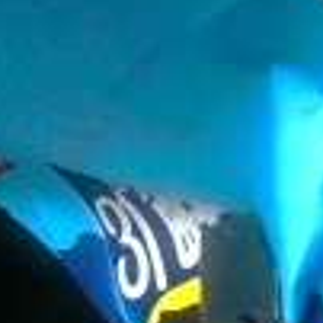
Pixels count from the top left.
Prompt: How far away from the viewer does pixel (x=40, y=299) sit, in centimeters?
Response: 113.9 centimeters.

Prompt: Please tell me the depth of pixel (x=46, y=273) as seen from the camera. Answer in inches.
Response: 44.5 inches.

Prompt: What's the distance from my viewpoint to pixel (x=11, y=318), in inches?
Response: 44.4 inches.

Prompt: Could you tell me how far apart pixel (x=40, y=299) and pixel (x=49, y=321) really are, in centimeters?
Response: 4.8 centimeters.

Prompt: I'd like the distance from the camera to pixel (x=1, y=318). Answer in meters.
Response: 1.121 meters.

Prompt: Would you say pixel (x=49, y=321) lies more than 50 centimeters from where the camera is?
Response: Yes.

